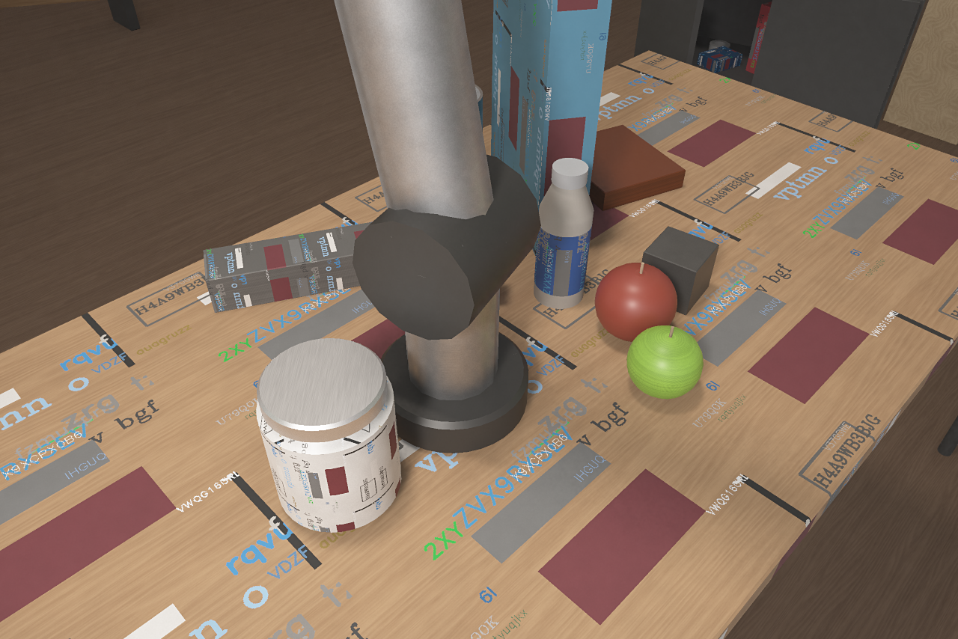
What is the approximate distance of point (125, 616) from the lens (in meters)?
0.48

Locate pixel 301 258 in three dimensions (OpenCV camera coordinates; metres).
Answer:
(-0.163, -0.056, 0.703)

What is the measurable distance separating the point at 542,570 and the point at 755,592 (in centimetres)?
14.0

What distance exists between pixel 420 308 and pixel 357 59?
0.522 feet

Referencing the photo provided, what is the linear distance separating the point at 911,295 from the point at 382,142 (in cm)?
54.9

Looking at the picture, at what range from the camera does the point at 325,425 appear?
0.46m

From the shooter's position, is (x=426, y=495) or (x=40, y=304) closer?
(x=426, y=495)

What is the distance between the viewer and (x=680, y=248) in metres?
0.70

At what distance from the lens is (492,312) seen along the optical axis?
21.31 inches

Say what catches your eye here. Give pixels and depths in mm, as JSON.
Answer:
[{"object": "block", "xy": [683, 264], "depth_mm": 678}]

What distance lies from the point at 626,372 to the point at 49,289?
6.195 ft

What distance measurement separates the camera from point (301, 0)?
3.71 metres

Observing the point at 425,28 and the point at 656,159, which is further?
the point at 656,159

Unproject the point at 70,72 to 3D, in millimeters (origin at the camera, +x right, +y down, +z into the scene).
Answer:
(-1636, -991, 3076)

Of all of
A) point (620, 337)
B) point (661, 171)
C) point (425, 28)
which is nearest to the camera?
point (425, 28)

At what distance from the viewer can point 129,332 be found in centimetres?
68.3

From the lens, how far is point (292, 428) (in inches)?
18.13

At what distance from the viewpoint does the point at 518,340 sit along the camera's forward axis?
0.68 metres
